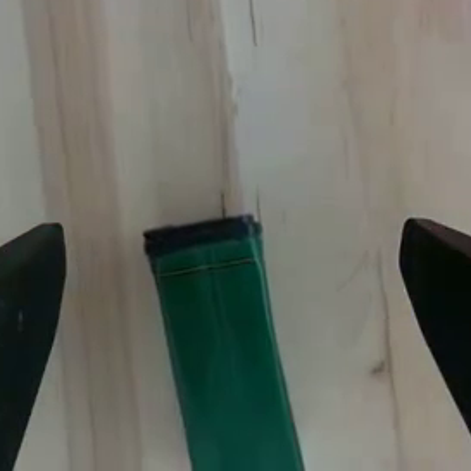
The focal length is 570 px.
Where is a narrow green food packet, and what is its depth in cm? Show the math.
Position in the image: (223, 352)
Edges: (171, 359), (275, 341)
Apparent span = sqrt((275 - 171)**2 + (359 - 341)**2) = 106 px
Real span ~ 2.6 cm
Depth = focal length * real span / apparent span = 570 * 2.6 / 106 = 14.0 cm
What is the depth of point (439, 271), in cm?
9.3
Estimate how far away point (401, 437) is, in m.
0.192
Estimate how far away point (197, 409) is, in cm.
14.0
